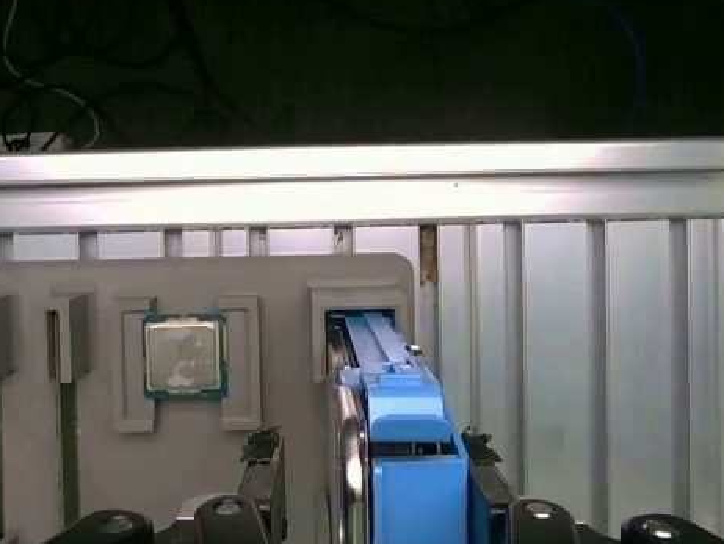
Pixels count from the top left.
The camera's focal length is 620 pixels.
- need width of the processor chip
- It measures about 36 millimetres.
- Which of the two, the disk or the grey holder tray, is further from the camera?
- The grey holder tray.
